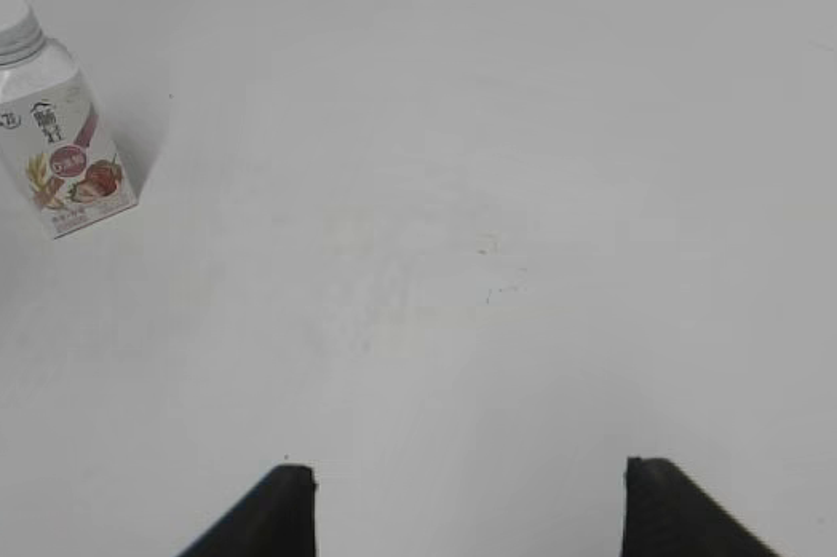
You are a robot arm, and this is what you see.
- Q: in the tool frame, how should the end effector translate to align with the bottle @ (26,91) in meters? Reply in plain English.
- 0.208 m to the left and 0.031 m up to line up with the bottle @ (26,91).
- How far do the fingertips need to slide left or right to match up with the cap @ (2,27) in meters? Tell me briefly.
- That's 0.211 m to the left.
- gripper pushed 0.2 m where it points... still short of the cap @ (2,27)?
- yes
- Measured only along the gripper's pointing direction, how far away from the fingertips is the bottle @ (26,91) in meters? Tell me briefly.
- The bottle @ (26,91): 0.303 m.
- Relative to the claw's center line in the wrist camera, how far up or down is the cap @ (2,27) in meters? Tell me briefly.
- Roughly 0.060 m up.
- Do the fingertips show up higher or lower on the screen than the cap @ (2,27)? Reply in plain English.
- In the photo, the fingertips appear lower than the cap @ (2,27).
